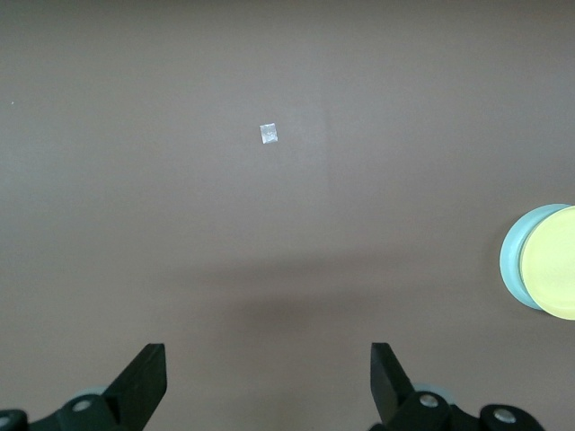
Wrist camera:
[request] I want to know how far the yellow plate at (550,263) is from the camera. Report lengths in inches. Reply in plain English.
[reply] The camera is separated from the yellow plate at (550,263) by 21.1 inches.
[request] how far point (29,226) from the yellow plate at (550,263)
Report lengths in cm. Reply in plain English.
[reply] Measured in 3D, the distance from point (29,226) to the yellow plate at (550,263) is 85.1 centimetres.
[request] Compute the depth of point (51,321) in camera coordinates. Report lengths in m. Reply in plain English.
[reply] The estimated depth of point (51,321) from the camera is 0.607 metres.
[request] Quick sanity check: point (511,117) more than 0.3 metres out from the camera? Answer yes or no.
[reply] yes
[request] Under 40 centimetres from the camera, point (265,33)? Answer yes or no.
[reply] no
